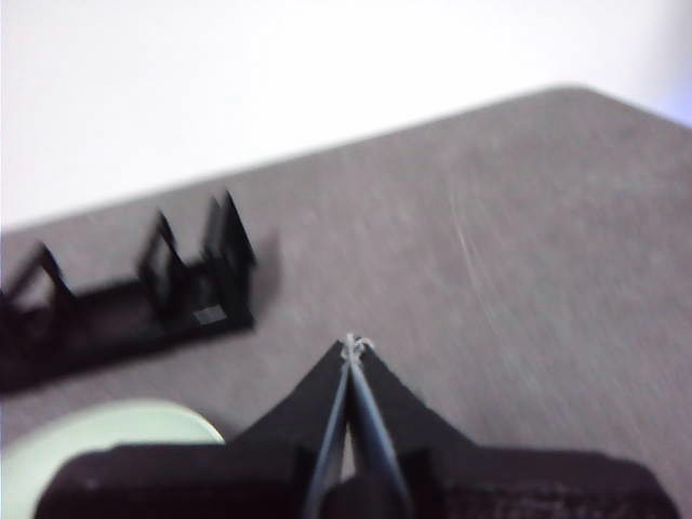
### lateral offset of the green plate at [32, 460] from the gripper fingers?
Something like 8.2 in left.

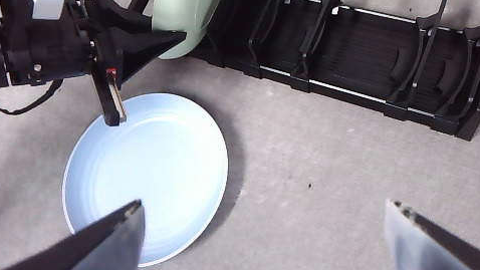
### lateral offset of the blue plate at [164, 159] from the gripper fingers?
Something like 5.1 in left.

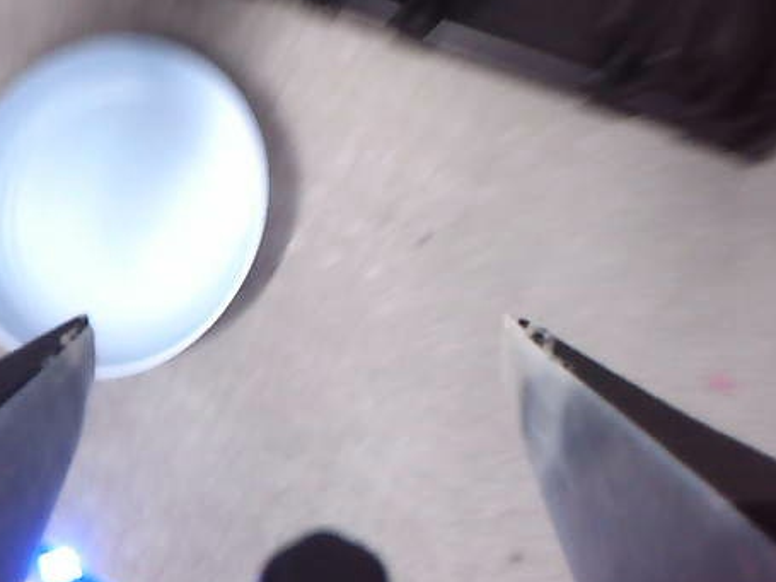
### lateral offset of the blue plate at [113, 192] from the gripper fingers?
Something like 4.9 in left.

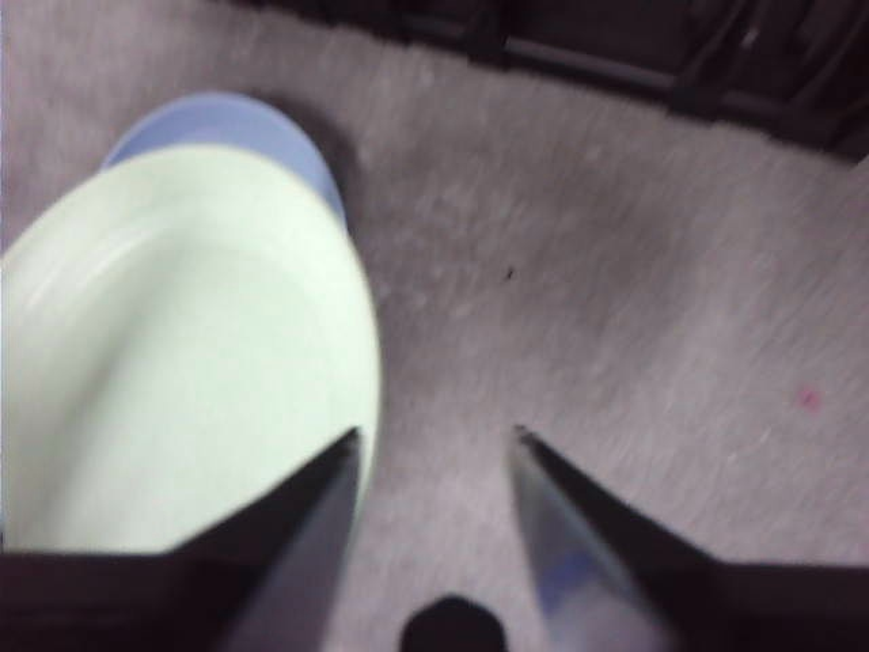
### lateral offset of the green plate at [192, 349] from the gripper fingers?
Something like 4.0 in left.

